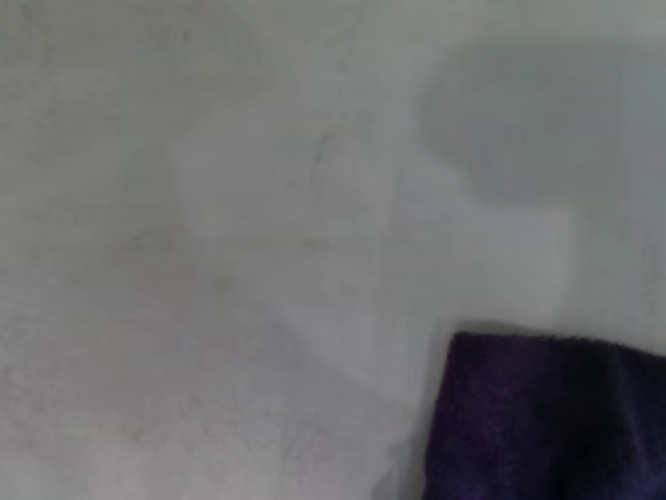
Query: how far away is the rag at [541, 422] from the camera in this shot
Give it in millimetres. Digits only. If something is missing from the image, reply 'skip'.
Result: 224
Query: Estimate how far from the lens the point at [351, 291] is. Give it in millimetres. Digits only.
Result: 225
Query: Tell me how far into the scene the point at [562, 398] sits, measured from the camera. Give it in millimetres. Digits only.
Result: 225
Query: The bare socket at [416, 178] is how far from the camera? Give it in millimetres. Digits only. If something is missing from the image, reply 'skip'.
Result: skip
